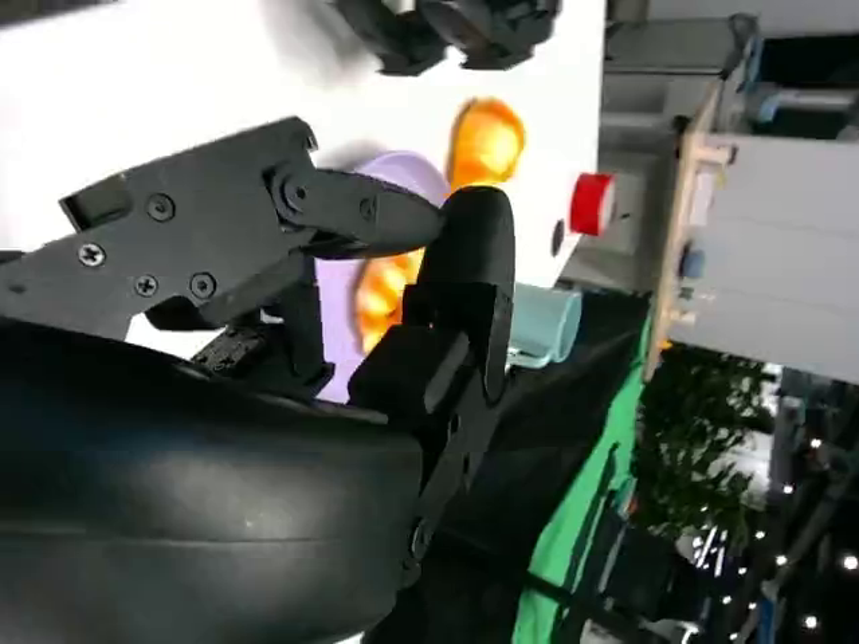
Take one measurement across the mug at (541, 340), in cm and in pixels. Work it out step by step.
Real size: about 8.8 cm
Endpoints: (538, 368), (549, 289)
Size in the image = sqrt((549 - 538)^2 + (368 - 289)^2) = 80 px
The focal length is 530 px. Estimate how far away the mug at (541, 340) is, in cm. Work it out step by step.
Distance from the camera = focal length * real size / size in the image = 530 * 8.8 / 80 = 58.3 cm
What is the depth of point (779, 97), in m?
2.226
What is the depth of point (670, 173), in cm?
199.2
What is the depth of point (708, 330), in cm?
259.5
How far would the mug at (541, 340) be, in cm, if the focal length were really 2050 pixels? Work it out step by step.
Distance from the camera = focal length * real size / size in the image = 2050 * 8.8 / 80 = 225.5 cm
